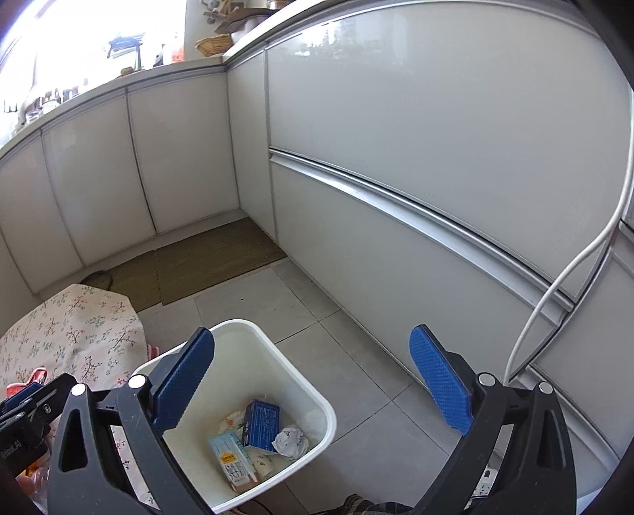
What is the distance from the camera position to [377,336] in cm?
49.4

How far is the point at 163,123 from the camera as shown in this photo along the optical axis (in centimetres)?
67.4

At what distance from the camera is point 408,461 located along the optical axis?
1.123 ft

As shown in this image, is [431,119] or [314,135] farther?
[314,135]

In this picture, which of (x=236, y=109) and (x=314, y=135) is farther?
(x=236, y=109)

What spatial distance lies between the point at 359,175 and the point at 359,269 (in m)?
0.18

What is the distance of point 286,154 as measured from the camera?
1.786ft

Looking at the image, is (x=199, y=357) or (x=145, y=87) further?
(x=145, y=87)

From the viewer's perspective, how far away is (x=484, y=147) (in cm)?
19.1

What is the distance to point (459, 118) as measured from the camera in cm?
20.0

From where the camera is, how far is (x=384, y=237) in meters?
0.38

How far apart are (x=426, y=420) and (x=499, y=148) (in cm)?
52.7

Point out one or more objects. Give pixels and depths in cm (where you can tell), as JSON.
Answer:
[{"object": "grey tiled floor", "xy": [357, 376], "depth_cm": 52.1}, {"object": "blue box", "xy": [262, 423], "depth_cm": 38.2}, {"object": "white cable", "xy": [545, 297]}, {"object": "brown mat", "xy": [213, 257], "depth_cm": 89.7}, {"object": "bin", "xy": [264, 376], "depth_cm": 38.7}]

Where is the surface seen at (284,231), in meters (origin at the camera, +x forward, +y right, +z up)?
(0.719, -0.078, 0.092)

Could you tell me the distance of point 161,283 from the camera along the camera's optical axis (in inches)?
30.74

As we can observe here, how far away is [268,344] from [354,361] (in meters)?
0.33

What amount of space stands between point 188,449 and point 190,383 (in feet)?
1.21

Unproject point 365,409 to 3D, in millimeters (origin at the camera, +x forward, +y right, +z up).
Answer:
(454, 119, -320)
